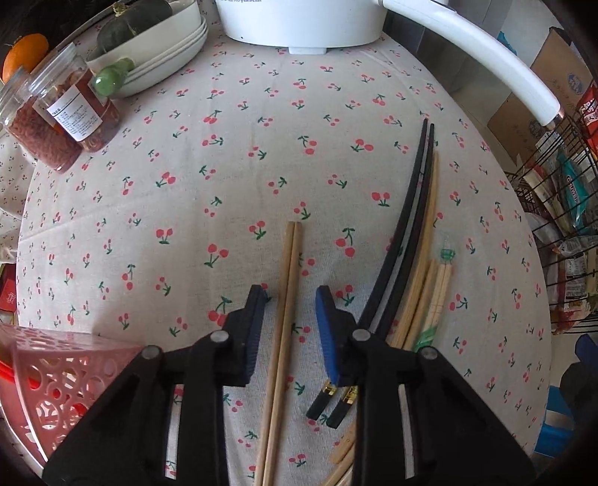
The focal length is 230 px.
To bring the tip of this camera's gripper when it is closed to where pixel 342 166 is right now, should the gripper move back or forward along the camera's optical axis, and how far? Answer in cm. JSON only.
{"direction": "forward", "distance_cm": 2.1}

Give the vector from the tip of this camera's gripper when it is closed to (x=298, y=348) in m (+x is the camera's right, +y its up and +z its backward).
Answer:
(0.006, -0.028, 0.013)

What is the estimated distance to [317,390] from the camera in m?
0.108

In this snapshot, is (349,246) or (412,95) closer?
(349,246)

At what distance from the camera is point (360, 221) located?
5.49 inches

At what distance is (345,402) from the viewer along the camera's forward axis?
101 mm

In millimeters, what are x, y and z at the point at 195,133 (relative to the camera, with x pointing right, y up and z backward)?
(-76, 83, -165)

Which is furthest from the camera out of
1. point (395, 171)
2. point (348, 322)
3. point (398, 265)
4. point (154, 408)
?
point (395, 171)

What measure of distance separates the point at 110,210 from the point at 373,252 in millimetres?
201

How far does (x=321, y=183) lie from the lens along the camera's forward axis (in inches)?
5.84

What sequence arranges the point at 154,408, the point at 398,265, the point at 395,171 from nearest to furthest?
the point at 154,408 < the point at 398,265 < the point at 395,171

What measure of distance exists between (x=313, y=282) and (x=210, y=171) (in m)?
0.104

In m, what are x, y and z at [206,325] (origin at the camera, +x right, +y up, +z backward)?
(-0.049, -0.053, -0.122)

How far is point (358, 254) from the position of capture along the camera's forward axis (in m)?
0.133

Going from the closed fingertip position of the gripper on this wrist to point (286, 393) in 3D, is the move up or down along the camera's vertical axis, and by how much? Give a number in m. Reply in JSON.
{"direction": "down", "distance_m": 0.055}

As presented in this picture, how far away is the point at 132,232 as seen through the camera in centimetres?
14.1

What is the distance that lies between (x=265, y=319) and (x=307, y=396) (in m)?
0.052

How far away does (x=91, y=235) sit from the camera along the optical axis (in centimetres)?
14.0

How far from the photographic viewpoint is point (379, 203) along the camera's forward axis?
143 millimetres

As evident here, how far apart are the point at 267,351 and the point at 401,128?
19.6 centimetres

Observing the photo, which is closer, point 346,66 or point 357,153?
point 357,153

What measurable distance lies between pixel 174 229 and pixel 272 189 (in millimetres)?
71

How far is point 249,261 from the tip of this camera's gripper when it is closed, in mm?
30

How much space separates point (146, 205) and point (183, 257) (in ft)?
0.179

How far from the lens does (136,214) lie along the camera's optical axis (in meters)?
0.145

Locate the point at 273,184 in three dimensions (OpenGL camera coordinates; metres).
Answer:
(-0.010, 0.033, -0.149)

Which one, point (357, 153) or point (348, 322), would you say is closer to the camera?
point (348, 322)
